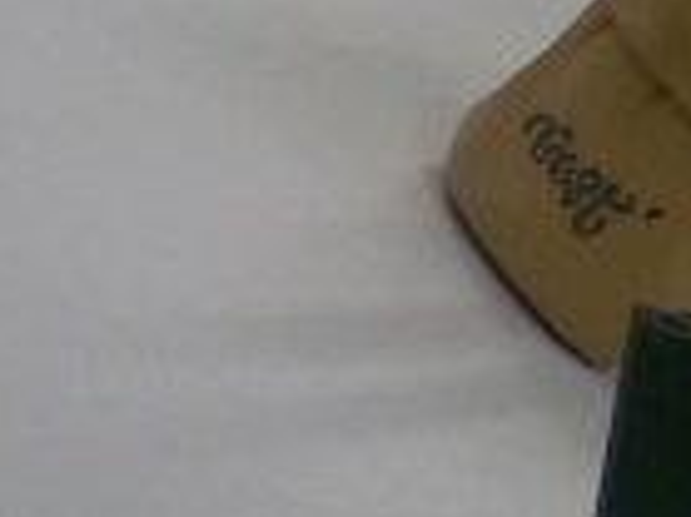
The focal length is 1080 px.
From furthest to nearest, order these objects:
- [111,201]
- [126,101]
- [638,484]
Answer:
[126,101]
[111,201]
[638,484]

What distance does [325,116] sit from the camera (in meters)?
0.297

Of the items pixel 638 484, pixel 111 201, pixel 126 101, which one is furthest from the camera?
pixel 126 101

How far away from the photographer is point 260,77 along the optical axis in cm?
29.4

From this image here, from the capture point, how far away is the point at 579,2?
45.0 centimetres

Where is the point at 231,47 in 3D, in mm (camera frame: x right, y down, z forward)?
(-32, -57, 298)

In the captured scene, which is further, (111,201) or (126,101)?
(126,101)

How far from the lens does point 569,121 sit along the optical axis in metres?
0.261

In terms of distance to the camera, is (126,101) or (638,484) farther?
(126,101)

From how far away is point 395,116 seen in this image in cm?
31.5

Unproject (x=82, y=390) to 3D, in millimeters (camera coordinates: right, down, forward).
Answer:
(-46, 23, 186)

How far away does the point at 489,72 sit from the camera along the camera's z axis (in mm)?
366

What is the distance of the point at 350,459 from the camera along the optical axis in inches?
8.21

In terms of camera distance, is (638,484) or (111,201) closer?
(638,484)

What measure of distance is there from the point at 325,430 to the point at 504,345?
65mm

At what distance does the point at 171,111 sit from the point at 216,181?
0.024 m

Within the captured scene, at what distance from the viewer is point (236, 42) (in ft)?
0.991

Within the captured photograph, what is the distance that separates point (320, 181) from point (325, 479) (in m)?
0.093

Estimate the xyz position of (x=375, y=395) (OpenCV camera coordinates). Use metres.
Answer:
(0.005, 0.028, 0.226)

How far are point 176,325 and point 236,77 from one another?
0.098 metres

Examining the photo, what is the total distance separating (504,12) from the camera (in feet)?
1.337

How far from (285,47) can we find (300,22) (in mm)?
19
